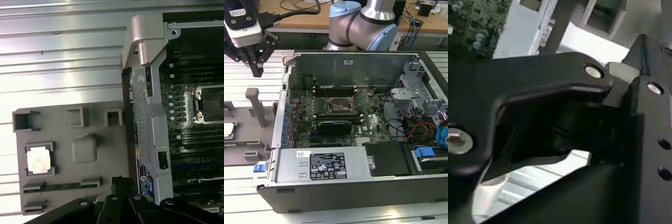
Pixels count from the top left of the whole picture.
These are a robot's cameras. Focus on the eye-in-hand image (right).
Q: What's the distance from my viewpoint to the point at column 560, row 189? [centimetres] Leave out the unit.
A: 7.9
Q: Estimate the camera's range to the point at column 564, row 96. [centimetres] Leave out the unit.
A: 10.2
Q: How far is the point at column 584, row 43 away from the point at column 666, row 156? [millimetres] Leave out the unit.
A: 309
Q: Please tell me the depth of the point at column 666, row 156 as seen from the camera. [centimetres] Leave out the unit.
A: 8.8
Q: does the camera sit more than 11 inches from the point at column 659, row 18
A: Yep.
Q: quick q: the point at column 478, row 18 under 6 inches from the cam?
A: Nope.
